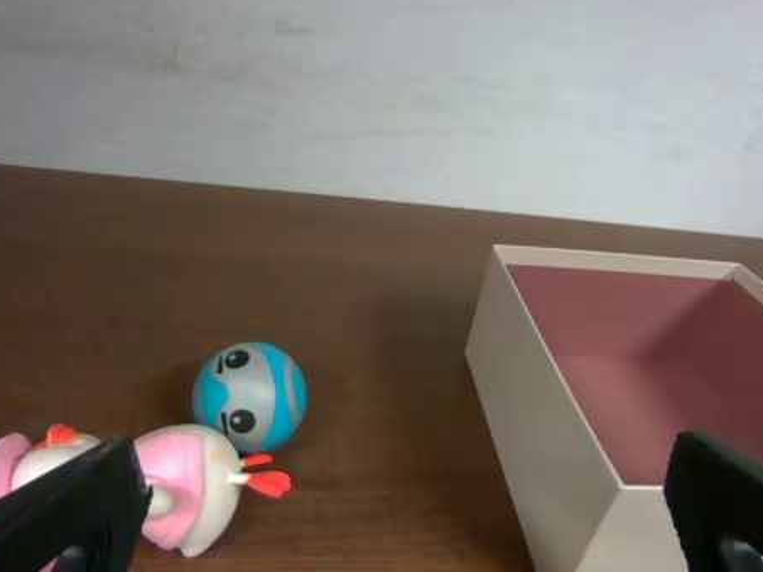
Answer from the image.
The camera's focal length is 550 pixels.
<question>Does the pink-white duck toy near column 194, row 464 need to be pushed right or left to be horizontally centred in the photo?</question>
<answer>right</answer>
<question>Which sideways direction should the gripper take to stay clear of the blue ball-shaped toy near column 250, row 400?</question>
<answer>right</answer>
